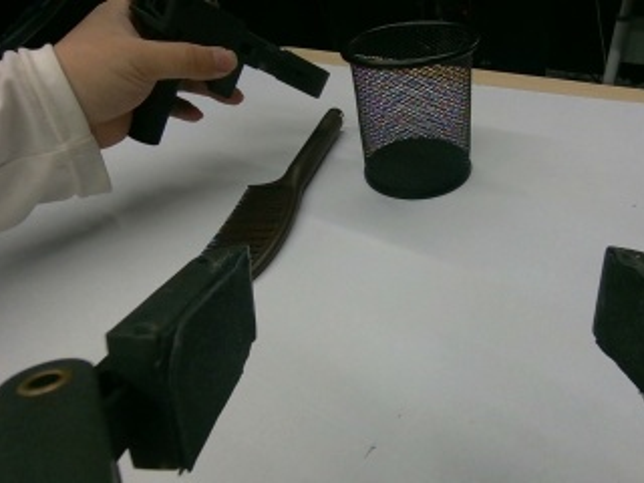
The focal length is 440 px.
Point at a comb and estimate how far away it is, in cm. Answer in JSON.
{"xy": [256, 226], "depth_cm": 29.8}
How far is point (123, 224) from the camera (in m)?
0.327
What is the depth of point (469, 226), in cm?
28.8
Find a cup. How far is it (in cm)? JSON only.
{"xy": [411, 85], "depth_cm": 26.1}
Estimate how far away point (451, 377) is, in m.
0.205
